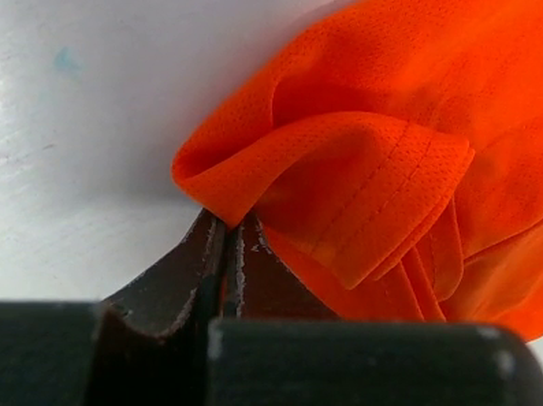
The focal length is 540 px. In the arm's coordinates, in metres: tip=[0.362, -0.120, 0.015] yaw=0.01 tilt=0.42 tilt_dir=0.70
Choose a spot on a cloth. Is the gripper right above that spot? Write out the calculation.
Cloth: pixel (438, 116)
Where the gripper would land: (227, 200)
Offset right in the image ≈ 0.061 m
Offset up in the image ≈ 0.020 m
Image right, in the arm's axes = (cos(yaw), sin(yaw)) = (cos(0.01), sin(0.01)) = (1.000, 0.010)
Image up, in the arm's axes = (-sin(yaw), cos(yaw)) = (-0.010, 1.000)
Move = offset right * image right + offset up * image up = 0.061 * (1.000, 0.010) + 0.020 * (-0.010, 1.000) = (0.061, 0.021) m
New position = tip + move = (0.362, -0.120) + (0.061, 0.021) = (0.423, -0.099) m
Length of the move = sqrt(0.061^2 + 0.021^2) = 0.065 m
Lined up (within 0.02 m)? 0.065 >= 0.02, so no
